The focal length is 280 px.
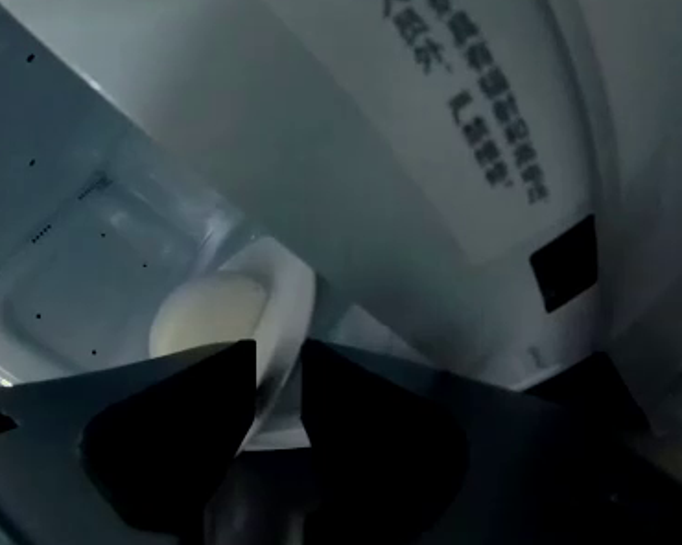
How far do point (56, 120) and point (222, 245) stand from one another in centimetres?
20.7

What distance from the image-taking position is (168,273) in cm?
32.0

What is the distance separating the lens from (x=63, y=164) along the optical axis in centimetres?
16.6

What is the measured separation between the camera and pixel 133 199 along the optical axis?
0.293m

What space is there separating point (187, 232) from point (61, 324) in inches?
7.95

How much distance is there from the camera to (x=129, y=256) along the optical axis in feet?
0.930

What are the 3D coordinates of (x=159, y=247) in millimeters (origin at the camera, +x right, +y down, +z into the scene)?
(-239, -24, 319)

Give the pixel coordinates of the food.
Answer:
(205, 315)

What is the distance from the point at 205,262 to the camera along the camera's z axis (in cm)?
30.7

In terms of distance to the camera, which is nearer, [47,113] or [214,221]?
[47,113]

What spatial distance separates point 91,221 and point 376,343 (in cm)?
34.0

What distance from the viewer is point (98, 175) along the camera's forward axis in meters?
0.245

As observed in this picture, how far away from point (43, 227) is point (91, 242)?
0.060m

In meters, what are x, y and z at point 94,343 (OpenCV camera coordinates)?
(-0.237, 0.086, 0.215)

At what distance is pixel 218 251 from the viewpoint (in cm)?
29.1

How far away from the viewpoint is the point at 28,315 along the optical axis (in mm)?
159
